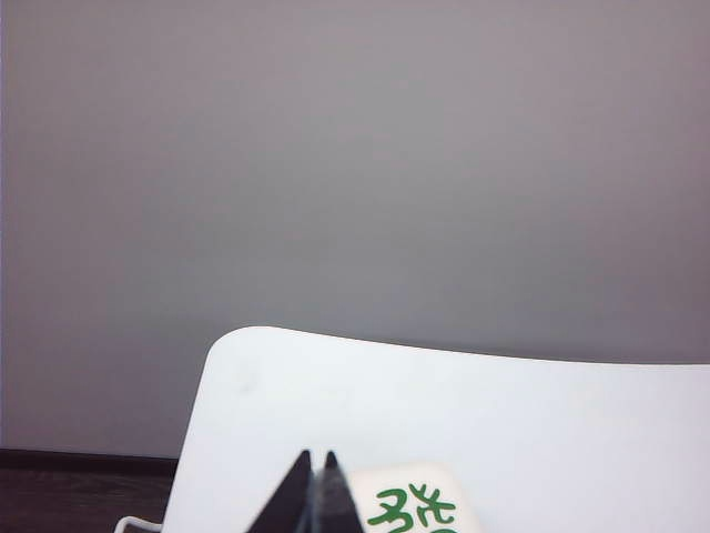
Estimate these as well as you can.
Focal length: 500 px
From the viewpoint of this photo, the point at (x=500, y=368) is 52.0 cm away.
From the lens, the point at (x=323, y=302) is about 93.7 cm away.
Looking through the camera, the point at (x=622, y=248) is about 88.6 cm away.
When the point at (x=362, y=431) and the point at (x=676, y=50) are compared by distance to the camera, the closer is the point at (x=362, y=431).
